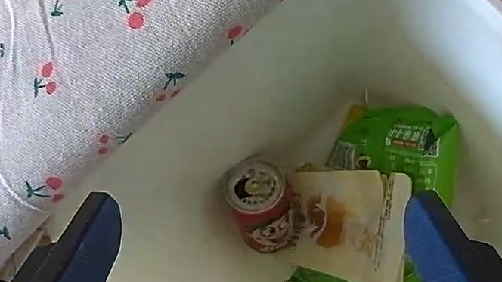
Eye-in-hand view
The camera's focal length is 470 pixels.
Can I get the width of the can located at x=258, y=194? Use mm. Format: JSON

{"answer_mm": 49}

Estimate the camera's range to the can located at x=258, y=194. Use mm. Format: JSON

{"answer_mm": 363}

